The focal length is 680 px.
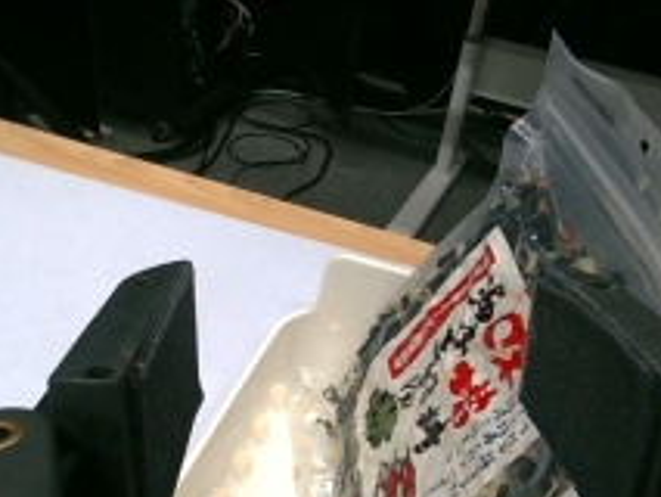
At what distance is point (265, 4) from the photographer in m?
1.974

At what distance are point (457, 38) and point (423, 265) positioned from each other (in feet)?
5.830

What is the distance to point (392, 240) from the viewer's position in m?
0.555

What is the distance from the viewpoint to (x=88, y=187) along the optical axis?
551 millimetres

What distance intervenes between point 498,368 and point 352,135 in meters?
1.720

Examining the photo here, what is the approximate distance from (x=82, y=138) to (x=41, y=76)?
18.3 centimetres

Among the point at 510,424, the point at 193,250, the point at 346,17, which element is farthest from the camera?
the point at 346,17

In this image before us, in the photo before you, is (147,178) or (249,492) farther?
(147,178)

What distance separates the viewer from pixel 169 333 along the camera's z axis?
0.084m

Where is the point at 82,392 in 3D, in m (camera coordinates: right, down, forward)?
(-0.026, 0.015, 0.069)

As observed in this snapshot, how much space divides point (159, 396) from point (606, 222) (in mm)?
195

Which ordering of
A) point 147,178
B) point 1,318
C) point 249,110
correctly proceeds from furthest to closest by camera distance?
point 249,110, point 147,178, point 1,318

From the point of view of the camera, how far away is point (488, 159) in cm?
189.3

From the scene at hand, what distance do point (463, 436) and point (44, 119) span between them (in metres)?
1.596

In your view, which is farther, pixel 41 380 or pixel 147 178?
pixel 147 178

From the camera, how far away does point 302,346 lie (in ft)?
1.263

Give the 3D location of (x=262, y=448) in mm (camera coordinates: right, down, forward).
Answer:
(-37, 109, 360)

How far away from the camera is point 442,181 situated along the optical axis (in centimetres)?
173.7

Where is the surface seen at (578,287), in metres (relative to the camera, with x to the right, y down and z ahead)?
(0.034, 0.005, 0.094)

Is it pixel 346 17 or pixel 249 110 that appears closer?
pixel 346 17

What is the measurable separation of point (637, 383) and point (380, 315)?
0.894ft

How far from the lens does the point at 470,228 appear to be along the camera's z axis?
1.034ft

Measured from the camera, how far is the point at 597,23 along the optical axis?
1580 millimetres
